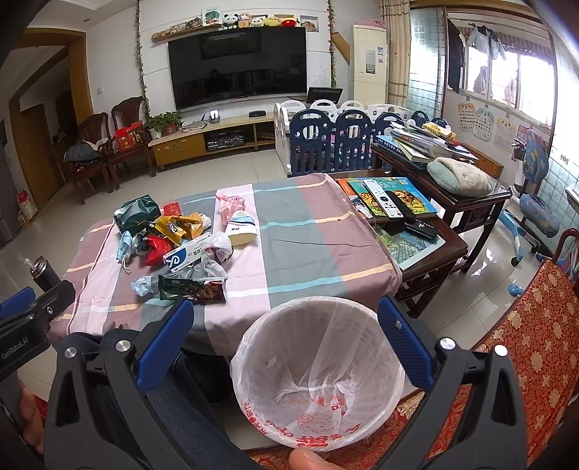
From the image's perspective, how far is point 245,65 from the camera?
2070 mm

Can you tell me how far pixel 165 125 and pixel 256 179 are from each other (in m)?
1.350

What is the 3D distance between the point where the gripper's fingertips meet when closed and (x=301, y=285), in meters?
0.325

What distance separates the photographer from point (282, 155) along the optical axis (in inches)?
82.30

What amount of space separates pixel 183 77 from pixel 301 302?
2824mm

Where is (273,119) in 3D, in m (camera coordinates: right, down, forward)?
(-0.146, -1.280, 2.236)

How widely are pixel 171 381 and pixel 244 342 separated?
15.3 centimetres

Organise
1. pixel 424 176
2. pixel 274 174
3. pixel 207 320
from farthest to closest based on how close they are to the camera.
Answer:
pixel 274 174 → pixel 424 176 → pixel 207 320

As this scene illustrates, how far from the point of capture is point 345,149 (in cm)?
178.0

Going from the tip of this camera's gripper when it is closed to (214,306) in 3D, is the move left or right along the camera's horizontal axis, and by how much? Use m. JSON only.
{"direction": "left", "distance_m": 0.145}

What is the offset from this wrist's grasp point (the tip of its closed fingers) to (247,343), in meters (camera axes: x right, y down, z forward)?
(-0.067, 0.146, 0.210)

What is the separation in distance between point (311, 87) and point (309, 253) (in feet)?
8.750

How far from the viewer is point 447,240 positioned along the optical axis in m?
0.528

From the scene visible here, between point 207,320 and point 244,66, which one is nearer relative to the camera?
point 207,320

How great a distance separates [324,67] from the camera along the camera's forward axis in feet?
7.535

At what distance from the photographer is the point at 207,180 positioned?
197.6 cm

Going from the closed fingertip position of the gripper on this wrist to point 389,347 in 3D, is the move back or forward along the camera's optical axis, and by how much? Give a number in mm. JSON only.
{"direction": "forward", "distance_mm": 194}

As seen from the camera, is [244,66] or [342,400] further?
[244,66]

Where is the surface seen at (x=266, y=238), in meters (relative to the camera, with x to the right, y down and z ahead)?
(-0.052, 0.010, 0.561)

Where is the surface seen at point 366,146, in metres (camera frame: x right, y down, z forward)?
(0.702, -0.784, 1.781)

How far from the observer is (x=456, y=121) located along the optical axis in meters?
2.519

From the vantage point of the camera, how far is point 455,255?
1.610ft

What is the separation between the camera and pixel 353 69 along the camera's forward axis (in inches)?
84.28

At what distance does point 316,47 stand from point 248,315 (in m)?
3.094

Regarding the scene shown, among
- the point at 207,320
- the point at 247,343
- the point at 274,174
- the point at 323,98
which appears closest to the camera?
the point at 247,343

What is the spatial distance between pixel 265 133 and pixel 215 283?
2.362 m
